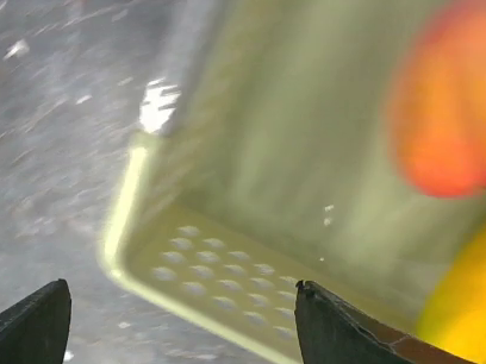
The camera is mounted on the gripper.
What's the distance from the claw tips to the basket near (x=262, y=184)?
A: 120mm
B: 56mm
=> A
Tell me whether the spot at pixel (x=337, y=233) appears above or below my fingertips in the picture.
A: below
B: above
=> B
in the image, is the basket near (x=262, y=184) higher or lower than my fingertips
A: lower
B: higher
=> B
